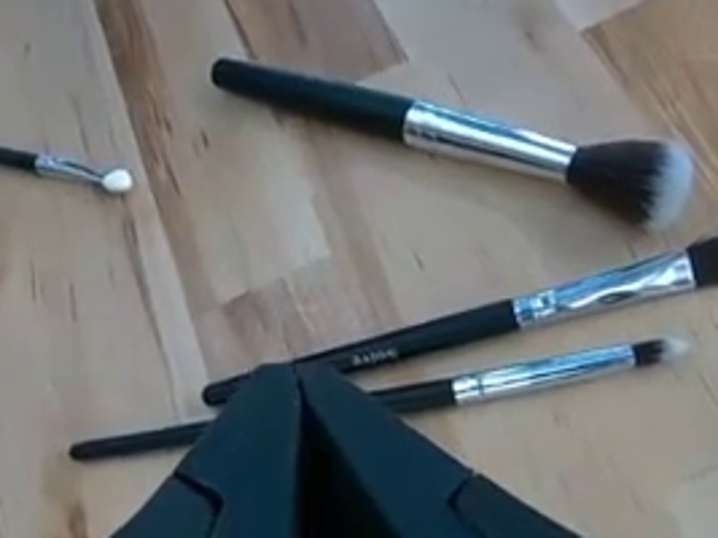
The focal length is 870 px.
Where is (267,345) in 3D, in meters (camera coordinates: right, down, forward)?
(-0.025, 0.021, 0.234)

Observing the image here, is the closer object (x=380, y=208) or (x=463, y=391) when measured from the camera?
(x=463, y=391)

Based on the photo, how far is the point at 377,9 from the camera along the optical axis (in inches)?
10.83

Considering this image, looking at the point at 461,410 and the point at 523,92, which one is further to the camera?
the point at 523,92

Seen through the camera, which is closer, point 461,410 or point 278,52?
point 461,410

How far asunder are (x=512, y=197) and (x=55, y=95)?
16.4cm

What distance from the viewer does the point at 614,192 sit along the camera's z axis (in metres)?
0.221

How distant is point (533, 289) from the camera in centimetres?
22.4

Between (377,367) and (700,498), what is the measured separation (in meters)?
0.076

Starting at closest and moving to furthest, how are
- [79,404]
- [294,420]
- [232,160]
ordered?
1. [294,420]
2. [79,404]
3. [232,160]

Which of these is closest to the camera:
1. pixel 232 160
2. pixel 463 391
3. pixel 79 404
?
pixel 463 391

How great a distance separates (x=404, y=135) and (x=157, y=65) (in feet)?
0.320

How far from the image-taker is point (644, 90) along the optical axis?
24.0cm

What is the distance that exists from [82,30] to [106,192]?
2.94 inches

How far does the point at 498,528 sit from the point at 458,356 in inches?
6.04

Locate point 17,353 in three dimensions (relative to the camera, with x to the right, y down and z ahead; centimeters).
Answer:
(-10.3, 2.6, 25.3)

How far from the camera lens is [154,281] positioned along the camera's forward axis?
25.2 centimetres

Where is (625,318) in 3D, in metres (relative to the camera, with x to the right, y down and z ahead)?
(0.061, 0.011, 0.216)

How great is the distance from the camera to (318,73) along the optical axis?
0.270 meters

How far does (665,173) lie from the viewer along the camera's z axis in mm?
213

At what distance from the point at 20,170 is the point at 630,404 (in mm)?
202

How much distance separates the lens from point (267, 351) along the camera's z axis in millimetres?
234

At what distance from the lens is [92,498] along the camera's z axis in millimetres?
227
